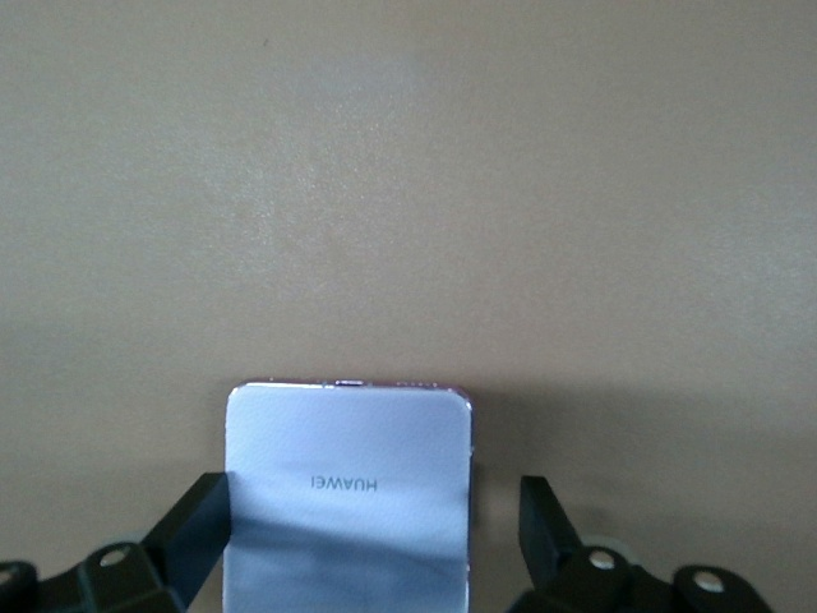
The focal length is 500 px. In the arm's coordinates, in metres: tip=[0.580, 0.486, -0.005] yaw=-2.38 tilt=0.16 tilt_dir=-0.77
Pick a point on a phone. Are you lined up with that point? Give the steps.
Phone: pixel (350, 471)
Going straight down, the gripper lands at: (379, 488)
Offset right in the picture ≈ -0.007 m
Offset up in the picture ≈ 0.011 m
Picture right, in the arm's axes = (cos(yaw), sin(yaw)) = (cos(-2.38), sin(-2.38)) = (-0.724, -0.690)
Picture up, in the arm's axes = (-sin(yaw), cos(yaw)) = (0.690, -0.724)
Move = offset right × picture right + offset up × picture up = -0.007 × (-0.724, -0.690) + 0.011 × (0.690, -0.724) = (0.013, -0.003) m
Target = tip + move = (0.580, 0.486) + (0.013, -0.003) = (0.593, 0.483) m
Length of the move = √(0.013² + (-0.003)²) = 0.013 m
Lined up (within 0.02 m)? 0.013 < 0.02, so yes
